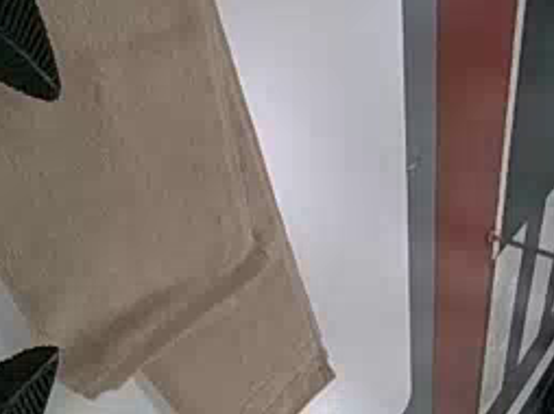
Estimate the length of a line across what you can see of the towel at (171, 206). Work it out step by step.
Real span ≈ 19.5 cm
Endpoints: (3, 280), (263, 167)
Apparent span = √((263 - 3)² + (280 - 167)²) = 283 px
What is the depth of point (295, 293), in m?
0.455
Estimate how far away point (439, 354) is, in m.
3.297
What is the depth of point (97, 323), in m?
0.301
